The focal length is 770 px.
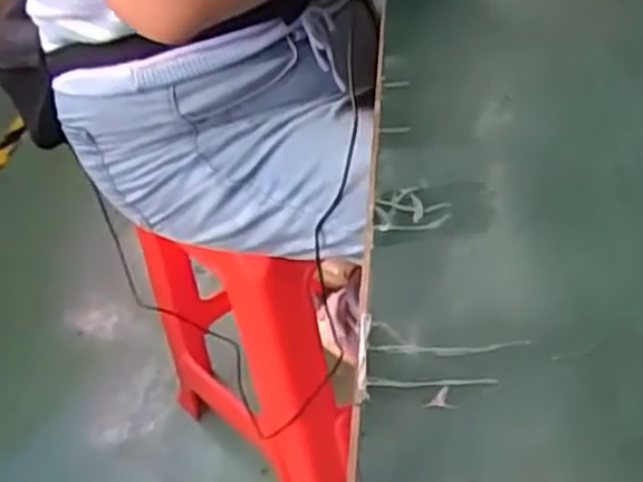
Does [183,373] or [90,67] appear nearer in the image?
[90,67]

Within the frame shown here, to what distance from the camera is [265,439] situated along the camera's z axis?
3.384 ft

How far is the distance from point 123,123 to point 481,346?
500 mm

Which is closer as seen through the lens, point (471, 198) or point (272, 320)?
point (471, 198)

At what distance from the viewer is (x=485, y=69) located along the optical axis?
0.504 metres

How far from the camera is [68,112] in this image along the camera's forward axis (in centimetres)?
76.7

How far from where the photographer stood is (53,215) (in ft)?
5.786

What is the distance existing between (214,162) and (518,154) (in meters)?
0.393

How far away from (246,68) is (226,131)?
0.061 meters

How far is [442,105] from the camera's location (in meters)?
0.473

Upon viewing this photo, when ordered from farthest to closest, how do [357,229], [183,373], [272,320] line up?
[183,373] > [272,320] > [357,229]

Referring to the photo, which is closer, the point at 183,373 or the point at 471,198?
the point at 471,198

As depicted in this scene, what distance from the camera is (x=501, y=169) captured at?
410 millimetres

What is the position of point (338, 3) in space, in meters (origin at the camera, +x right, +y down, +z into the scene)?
(0.021, -0.227, 0.751)

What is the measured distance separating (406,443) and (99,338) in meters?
1.232

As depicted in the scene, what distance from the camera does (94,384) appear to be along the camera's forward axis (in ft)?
4.468

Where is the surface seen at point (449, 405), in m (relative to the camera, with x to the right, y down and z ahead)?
(0.052, 0.067, 0.308)

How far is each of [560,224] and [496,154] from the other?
0.233ft

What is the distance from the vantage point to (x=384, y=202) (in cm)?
40.9

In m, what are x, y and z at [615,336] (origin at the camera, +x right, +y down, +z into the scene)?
(0.128, 0.042, 0.317)

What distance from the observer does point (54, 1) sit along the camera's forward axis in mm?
714

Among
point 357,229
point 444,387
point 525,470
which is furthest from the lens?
point 357,229

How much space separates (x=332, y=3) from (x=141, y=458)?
82.4 cm
